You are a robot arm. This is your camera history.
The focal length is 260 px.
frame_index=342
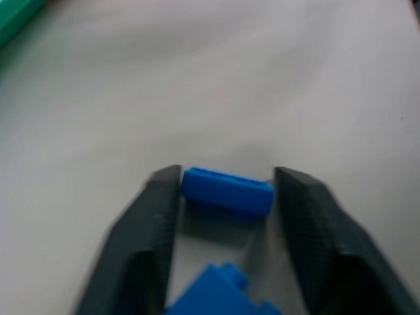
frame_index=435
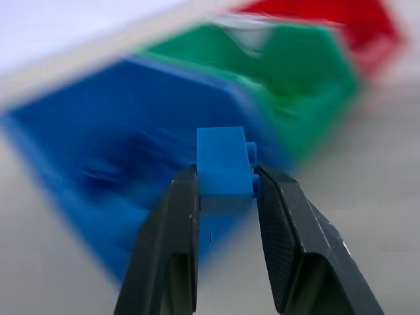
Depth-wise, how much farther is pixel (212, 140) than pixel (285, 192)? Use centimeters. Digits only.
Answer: 2.9
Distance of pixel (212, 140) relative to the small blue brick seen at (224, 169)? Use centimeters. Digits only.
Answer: 1.5
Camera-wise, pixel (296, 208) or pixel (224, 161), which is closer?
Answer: pixel (296, 208)
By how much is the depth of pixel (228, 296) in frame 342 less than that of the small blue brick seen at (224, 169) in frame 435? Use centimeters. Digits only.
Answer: 2.1
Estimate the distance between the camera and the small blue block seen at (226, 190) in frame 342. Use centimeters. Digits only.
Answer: 9.1
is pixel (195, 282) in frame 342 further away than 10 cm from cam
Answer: no
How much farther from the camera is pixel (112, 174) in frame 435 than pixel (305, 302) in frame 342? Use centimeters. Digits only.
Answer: 14.7
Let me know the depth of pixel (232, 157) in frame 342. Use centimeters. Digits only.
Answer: 10.9
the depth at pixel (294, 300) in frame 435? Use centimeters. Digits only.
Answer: 6.3
